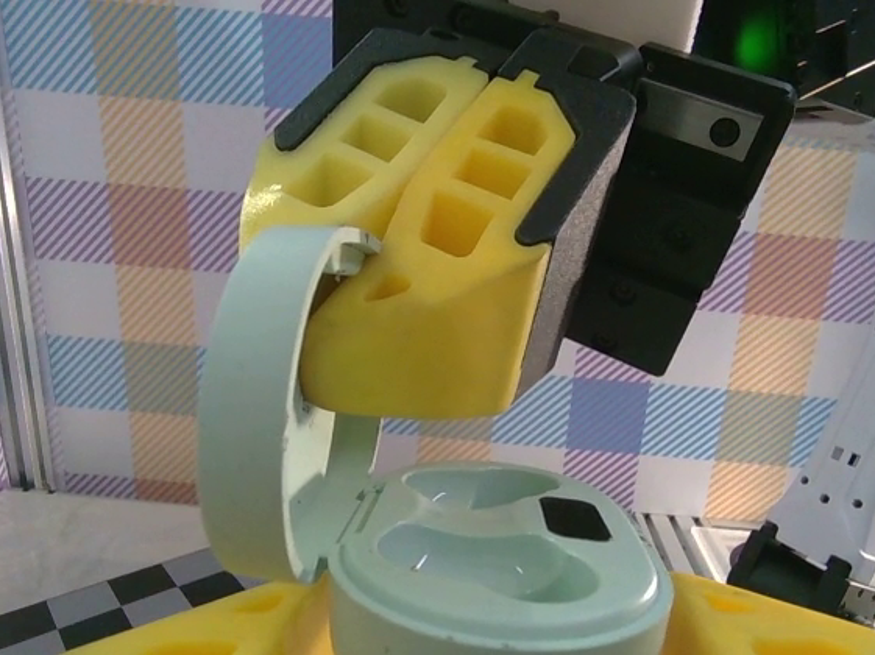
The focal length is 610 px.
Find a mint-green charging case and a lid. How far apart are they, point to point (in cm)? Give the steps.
Mint-green charging case: at (504, 599), depth ≈ 6.7 cm
Lid: at (275, 456), depth ≈ 6.9 cm
Difference in the image plane ≈ 3.0 cm
Depth difference = 6.9 - 6.7 = 0.2 cm
Straight-line distance = sqrt(difference in the image plane^2 + depth difference^2) = sqrt(3.0^2 + 0.2^2) = 3.0 cm
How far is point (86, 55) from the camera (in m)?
0.625
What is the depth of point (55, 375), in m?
0.726
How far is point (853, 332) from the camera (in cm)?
67.5
